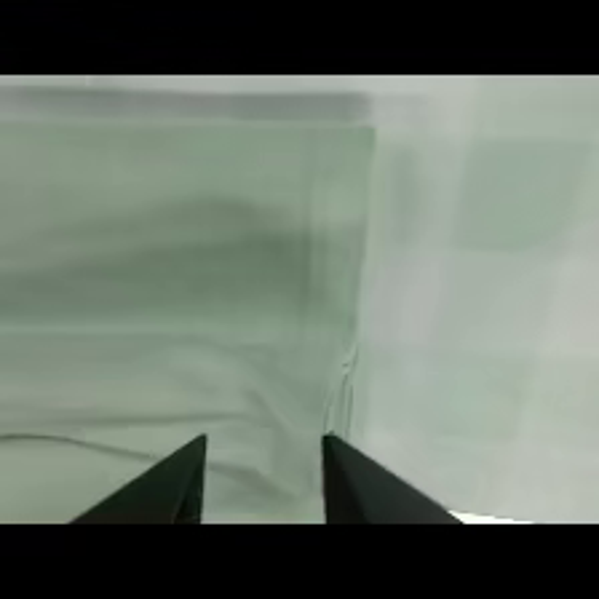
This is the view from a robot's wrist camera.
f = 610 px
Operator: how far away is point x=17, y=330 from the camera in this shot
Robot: Relative to the camera, point x=17, y=330 sits at a depth of 0.251 m.
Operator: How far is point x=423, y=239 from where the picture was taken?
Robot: As far as I can tell, point x=423, y=239 is 0.217 m from the camera.
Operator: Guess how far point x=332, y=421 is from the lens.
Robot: The camera's distance to point x=332, y=421 comes out to 0.253 m.
